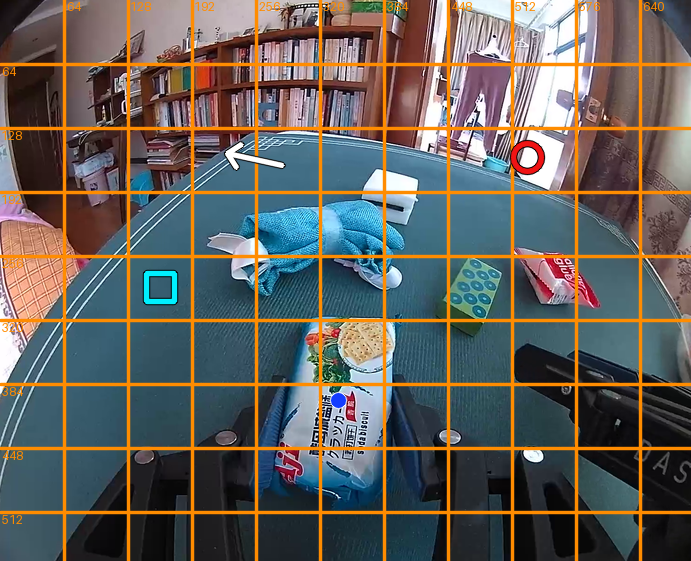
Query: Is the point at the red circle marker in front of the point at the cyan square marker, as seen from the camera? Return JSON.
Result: {"estimate": false}
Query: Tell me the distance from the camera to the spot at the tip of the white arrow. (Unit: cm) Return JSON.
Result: {"estimate_cm": 37.7}
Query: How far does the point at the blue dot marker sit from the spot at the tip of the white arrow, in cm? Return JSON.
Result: {"estimate_cm": 40.4}
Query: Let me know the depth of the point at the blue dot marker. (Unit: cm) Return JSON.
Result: {"estimate_cm": 9.9}
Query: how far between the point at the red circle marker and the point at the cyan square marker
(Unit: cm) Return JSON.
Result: {"estimate_cm": 433.4}
